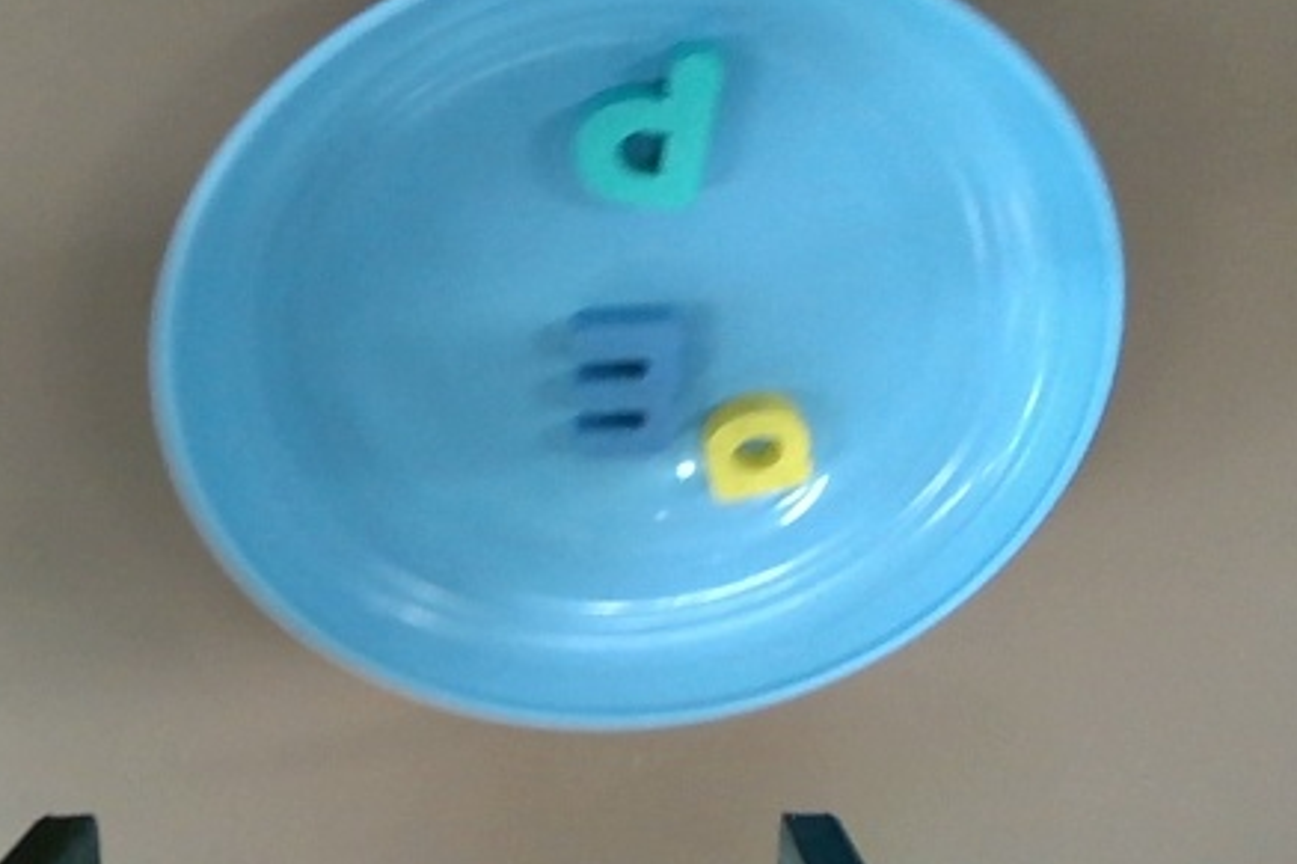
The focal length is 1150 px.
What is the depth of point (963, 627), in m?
0.31
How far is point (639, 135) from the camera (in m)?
0.23
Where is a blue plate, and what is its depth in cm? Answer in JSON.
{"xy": [894, 256], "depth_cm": 24.1}
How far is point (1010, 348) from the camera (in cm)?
24.4
